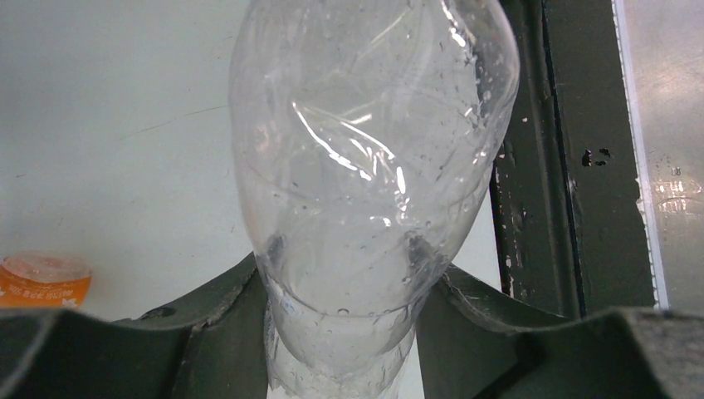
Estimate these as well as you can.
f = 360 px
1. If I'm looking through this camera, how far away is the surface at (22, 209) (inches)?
14.2 in
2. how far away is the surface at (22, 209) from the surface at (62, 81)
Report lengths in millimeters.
136 mm
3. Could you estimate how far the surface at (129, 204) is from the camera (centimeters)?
35.1 cm
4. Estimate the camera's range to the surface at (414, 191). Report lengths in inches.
4.0 in
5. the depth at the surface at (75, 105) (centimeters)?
36.1 cm
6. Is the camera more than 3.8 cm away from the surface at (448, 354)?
yes
